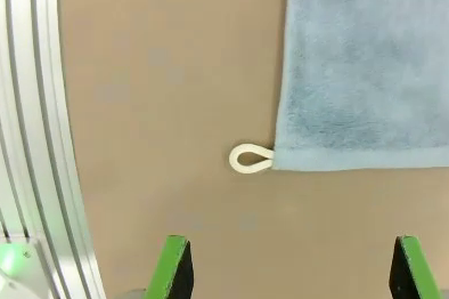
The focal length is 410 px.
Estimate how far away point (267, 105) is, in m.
0.285
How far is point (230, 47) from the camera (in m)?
0.265
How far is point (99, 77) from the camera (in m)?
0.254
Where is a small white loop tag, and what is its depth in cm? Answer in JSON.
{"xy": [246, 147], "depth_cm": 29.1}
